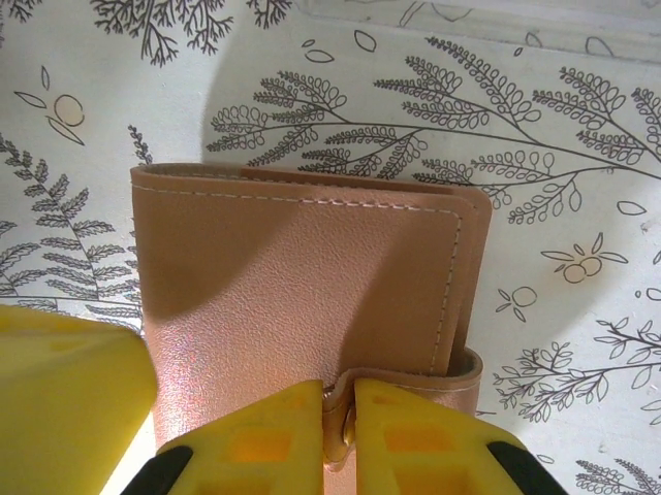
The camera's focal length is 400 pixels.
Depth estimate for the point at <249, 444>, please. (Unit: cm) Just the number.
7.0
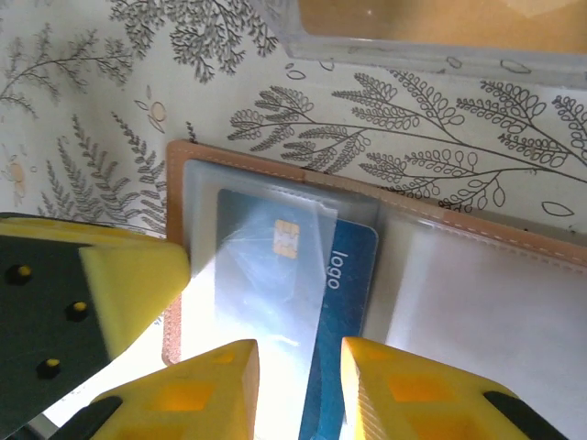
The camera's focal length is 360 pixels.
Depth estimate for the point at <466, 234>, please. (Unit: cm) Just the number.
9.2
